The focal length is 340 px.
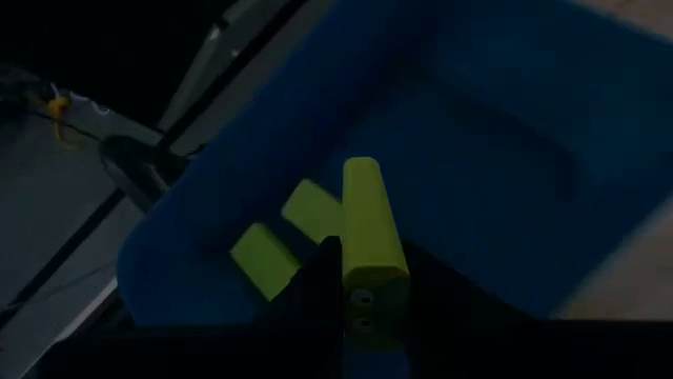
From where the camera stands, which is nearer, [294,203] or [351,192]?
[351,192]

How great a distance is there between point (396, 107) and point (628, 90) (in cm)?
10.1

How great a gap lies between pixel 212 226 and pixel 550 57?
0.561ft

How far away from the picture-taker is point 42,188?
1732mm

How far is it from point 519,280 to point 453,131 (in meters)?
0.079

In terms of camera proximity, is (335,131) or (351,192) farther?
(335,131)

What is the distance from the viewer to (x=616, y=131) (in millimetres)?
135

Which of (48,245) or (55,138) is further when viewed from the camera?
(55,138)

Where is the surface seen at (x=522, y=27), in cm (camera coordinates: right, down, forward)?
(7.3, -6.5, 13.4)

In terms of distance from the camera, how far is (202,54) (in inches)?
61.05

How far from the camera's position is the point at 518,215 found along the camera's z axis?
0.519 feet

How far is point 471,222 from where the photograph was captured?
0.541ft

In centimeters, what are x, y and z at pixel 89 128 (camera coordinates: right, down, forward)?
(-126.0, -32.2, 170.6)

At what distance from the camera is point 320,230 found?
17.3cm

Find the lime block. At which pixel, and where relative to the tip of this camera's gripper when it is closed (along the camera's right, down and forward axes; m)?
[367,237], offset (-0.003, -0.008, -0.023)

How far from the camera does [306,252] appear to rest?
18.4 centimetres

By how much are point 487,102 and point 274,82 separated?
0.108 meters

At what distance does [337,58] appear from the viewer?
153mm
